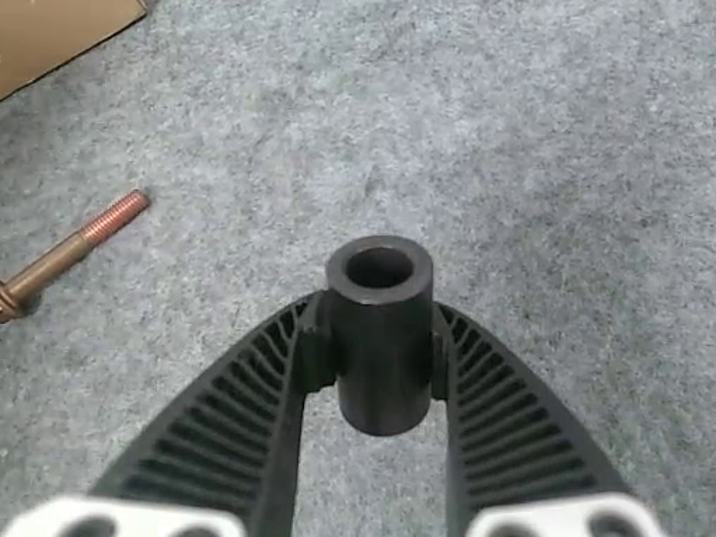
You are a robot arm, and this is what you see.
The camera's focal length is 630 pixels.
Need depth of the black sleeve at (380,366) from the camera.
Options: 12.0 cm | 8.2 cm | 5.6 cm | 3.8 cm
12.0 cm
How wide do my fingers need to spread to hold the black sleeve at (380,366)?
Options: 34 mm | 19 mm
19 mm
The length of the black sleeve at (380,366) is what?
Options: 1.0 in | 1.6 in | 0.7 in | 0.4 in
1.6 in
